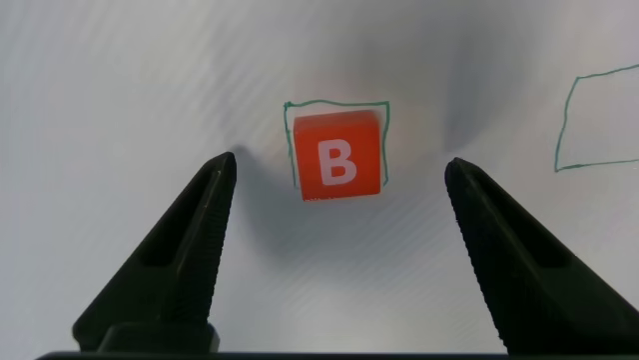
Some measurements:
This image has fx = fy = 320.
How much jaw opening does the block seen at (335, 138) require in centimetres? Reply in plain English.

Something like 2.9 cm.

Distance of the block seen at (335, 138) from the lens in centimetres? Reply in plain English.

Approximately 11.2 cm.

